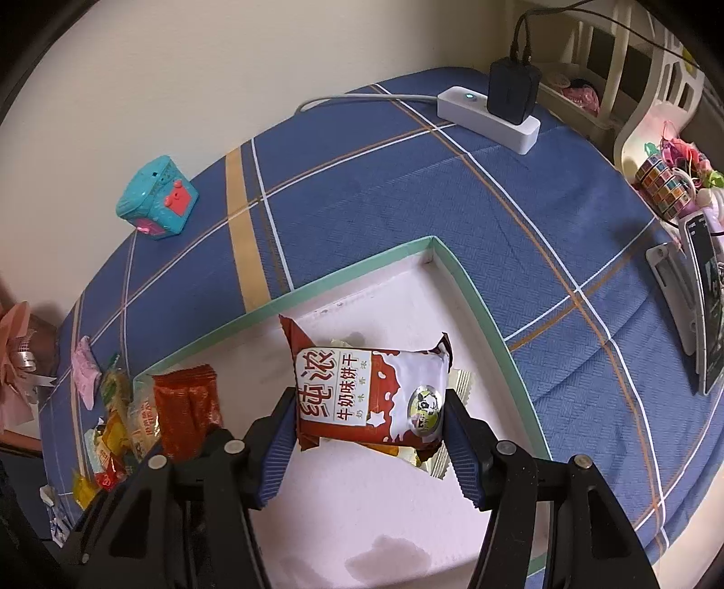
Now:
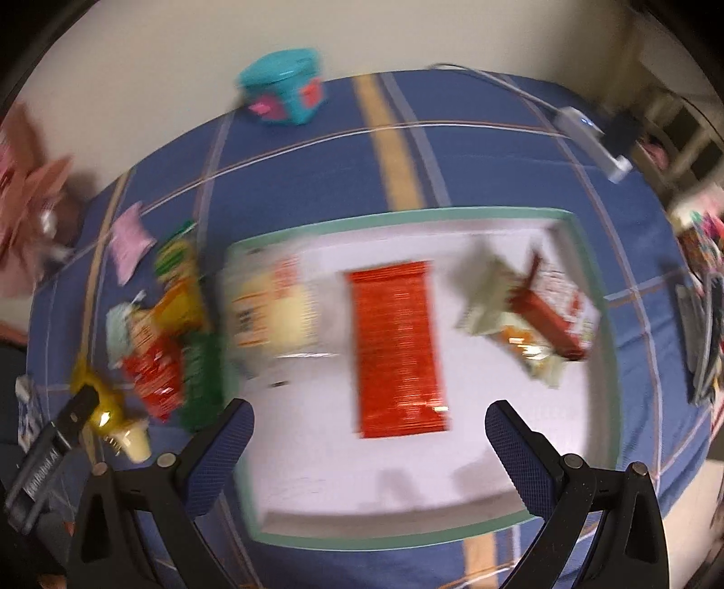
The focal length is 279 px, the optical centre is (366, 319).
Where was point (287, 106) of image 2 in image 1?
[158, 222]
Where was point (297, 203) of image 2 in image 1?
[178, 322]
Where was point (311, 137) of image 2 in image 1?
[186, 245]
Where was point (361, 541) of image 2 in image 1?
out of view
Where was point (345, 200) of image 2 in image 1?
[210, 310]
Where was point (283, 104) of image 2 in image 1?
[155, 222]
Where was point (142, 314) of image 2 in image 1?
[99, 439]
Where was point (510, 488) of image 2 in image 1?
[424, 574]
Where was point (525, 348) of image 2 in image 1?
hidden
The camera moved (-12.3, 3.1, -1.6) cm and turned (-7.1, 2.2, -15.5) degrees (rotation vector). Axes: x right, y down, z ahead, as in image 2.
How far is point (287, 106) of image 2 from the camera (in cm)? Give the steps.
Match in image 1: (158, 222)
Lens distortion: too large to triangulate
Depth by eye ≈ 23.6 cm
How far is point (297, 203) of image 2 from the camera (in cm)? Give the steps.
Match in image 1: (178, 322)
Lens distortion: too large to triangulate
Depth by eye ≈ 23.6 cm
